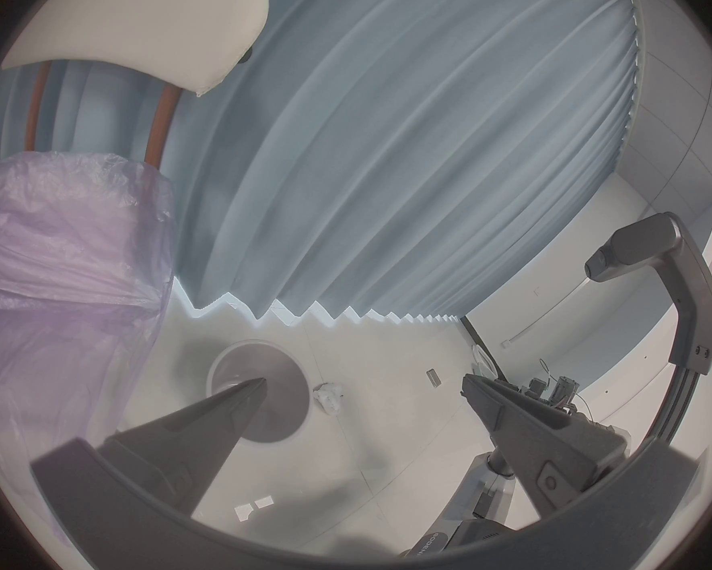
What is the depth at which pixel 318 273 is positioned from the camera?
722 millimetres

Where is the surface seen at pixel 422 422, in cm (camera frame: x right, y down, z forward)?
(33.3, 70.1, 91.9)

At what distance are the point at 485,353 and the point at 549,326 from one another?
31.72 inches

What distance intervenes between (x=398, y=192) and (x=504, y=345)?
7.977 ft

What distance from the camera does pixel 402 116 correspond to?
0.345 metres

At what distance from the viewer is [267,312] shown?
2.603ft

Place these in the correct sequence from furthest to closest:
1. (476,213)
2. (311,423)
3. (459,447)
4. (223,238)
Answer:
(459,447), (476,213), (311,423), (223,238)

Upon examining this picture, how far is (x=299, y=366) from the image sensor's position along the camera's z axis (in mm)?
472

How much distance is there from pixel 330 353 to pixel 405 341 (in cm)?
62.3

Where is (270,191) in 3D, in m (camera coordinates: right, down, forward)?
(-0.208, -0.223, 0.454)

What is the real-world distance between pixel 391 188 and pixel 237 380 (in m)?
0.707

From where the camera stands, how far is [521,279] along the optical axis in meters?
1.979

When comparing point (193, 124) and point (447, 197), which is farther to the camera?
point (447, 197)

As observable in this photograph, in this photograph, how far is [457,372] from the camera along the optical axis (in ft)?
4.944

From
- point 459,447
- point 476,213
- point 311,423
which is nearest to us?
point 311,423

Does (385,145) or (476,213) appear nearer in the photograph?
(385,145)

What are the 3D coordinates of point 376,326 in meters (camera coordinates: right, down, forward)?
(0.119, 0.246, 1.216)

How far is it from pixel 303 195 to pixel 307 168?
6.5 cm

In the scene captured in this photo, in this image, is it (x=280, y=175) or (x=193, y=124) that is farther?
(x=280, y=175)

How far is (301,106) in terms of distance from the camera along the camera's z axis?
11.59 inches

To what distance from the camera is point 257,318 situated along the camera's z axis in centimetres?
70.8

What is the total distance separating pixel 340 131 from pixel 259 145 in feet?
0.605

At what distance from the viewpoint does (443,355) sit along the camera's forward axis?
152.9 centimetres
